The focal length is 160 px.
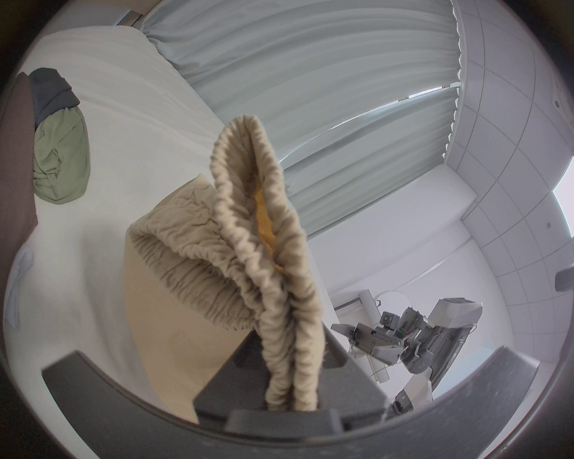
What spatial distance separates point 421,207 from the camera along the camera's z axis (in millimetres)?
1767

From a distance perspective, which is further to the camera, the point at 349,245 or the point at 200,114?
the point at 349,245

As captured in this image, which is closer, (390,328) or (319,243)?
(390,328)

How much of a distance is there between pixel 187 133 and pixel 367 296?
255.6 centimetres

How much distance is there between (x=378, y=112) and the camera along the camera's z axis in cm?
101.3

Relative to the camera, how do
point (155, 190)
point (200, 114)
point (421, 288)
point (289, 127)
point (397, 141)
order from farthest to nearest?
point (421, 288), point (397, 141), point (289, 127), point (200, 114), point (155, 190)

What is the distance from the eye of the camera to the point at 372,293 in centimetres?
217.7

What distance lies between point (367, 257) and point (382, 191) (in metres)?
0.938

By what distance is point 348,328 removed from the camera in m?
0.281

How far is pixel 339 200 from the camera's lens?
73.18 inches

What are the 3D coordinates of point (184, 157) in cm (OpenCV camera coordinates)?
(-27.3, -19.1, 34.2)

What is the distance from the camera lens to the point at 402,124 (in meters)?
1.107

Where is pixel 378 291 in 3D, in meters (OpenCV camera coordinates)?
(1.457, 0.988, 2.153)

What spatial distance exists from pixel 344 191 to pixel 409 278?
1.800 metres

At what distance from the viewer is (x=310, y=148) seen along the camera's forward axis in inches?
47.58

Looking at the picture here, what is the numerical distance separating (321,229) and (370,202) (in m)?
0.834

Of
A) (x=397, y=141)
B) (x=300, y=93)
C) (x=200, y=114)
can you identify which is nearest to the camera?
(x=200, y=114)

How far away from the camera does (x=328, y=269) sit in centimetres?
207.9

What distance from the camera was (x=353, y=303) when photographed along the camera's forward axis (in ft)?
7.074

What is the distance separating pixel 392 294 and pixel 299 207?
200.6 cm

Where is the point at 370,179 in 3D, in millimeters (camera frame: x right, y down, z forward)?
(995, -605, 1661)

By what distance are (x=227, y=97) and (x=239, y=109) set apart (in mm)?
108
